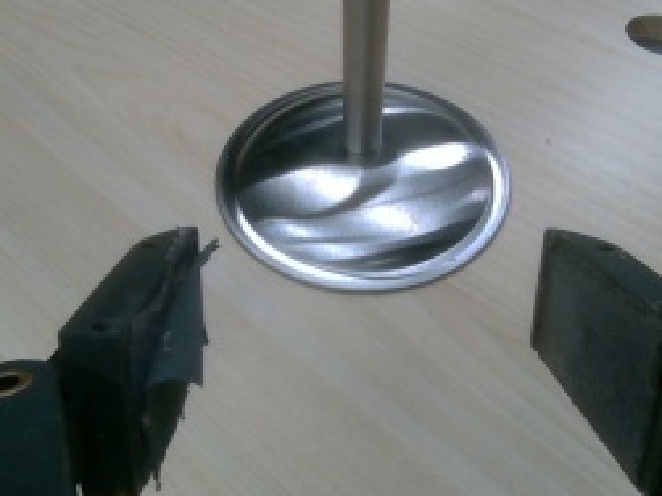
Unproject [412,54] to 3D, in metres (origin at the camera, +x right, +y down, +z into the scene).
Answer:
(0.051, -0.122, 0.357)

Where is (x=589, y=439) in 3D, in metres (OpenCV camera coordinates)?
(0.096, 0.071, 0.217)

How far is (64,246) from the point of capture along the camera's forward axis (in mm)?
268

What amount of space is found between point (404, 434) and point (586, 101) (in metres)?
0.23

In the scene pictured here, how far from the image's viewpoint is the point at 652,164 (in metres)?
0.30

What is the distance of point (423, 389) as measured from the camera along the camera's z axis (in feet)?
0.75

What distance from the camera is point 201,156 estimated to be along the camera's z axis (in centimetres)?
30.3

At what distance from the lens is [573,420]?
221 mm

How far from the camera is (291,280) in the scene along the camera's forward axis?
0.26 m

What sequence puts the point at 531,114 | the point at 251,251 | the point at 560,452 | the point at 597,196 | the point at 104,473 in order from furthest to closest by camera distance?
the point at 531,114 > the point at 597,196 > the point at 251,251 > the point at 560,452 > the point at 104,473

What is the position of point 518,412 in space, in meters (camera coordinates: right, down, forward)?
(0.071, 0.063, 0.223)

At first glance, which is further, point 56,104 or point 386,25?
point 56,104

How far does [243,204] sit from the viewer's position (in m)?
0.28

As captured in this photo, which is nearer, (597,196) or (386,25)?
(386,25)

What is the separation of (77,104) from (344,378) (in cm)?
22.8

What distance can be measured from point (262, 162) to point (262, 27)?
13.4 centimetres

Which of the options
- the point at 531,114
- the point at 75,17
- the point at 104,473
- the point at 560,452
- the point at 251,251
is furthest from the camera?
the point at 75,17

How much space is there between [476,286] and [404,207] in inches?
1.97

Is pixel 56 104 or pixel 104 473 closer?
pixel 104 473

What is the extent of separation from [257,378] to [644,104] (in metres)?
0.27

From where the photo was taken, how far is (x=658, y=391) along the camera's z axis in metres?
0.07

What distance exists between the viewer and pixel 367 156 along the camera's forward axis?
0.938 ft

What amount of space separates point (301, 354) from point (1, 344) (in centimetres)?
12.7
